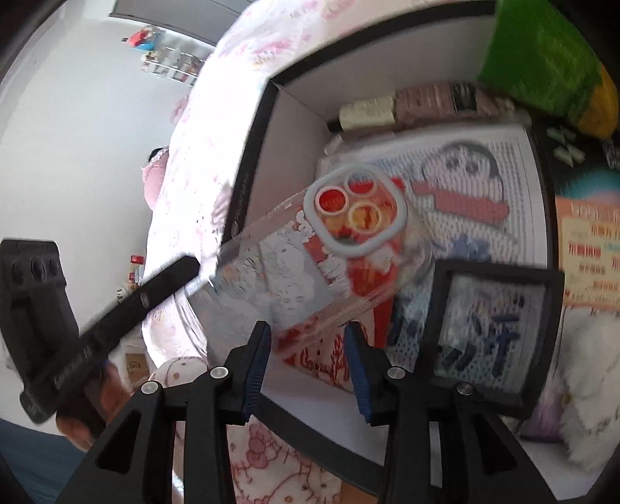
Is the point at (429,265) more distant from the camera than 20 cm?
No.

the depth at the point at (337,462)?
7.0 cm.

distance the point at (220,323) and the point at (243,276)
3.1 cm.

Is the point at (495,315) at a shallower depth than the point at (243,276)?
Yes.

